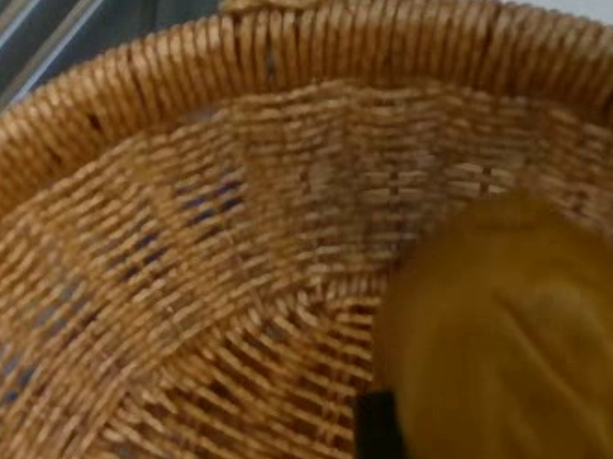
[request] Kindly provide the distance between the yellow-brown vegetable located at (526, 391) and the woven basket floor located at (93, 428).
a) 85 mm
b) 149 mm
[reply] b)
[request] Quick check: how far is pixel (39, 180) from pixel (210, 150)?
a) 27 mm
b) 87 mm
c) 40 mm
d) 59 mm
[reply] c)
[request] What's the depth of the woven basket floor located at (93, 428) in this frame?
a) 507 mm
b) 154 mm
c) 280 mm
d) 921 mm
[reply] c)
[request] How far away from the viewer does the yellow-brown vegetable located at (526, 391) sit?
a) 160 mm
b) 235 mm
[reply] a)
[request] How far away does pixel (458, 348) sit from the point where this was shot?
a) 467 mm
b) 277 mm
c) 164 mm
[reply] c)
[request] What depth does the camera see pixel (541, 165) at?
a) 257 mm
b) 76 mm
c) 140 mm
[reply] a)
